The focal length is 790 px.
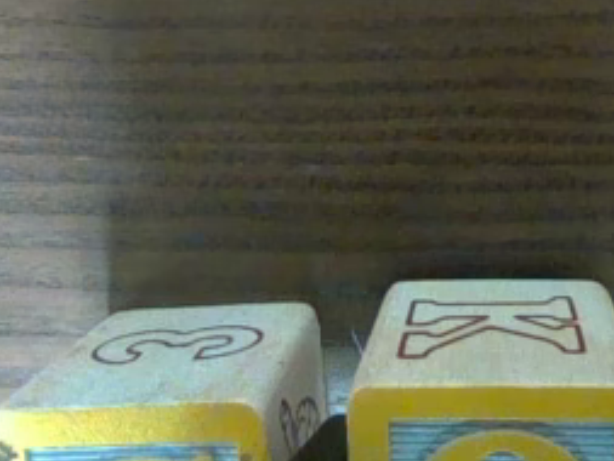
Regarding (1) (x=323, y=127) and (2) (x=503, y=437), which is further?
(1) (x=323, y=127)

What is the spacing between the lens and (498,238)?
0.348ft

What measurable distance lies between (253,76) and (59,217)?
0.111 feet

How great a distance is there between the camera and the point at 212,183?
0.112m

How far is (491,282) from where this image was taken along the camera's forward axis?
0.100 meters

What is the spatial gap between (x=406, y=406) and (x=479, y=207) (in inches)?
1.51

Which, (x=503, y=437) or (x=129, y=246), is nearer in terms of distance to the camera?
(x=503, y=437)

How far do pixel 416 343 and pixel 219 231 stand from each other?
39 millimetres

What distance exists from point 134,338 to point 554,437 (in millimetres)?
54

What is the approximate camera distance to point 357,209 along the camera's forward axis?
0.109m

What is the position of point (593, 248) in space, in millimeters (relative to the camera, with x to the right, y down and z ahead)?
(39, 3, 104)

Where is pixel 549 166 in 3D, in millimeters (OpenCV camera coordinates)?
(32, -9, 102)

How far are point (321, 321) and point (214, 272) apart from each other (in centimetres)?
1.6

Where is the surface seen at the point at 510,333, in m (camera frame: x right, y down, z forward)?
(0.022, 0.011, 0.085)

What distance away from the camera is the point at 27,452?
9.0 centimetres

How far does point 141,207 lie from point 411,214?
0.121ft

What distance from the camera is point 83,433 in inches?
3.48

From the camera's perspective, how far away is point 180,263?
0.381 feet

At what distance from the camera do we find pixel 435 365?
7.9 cm

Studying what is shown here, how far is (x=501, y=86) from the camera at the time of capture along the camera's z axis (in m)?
0.101
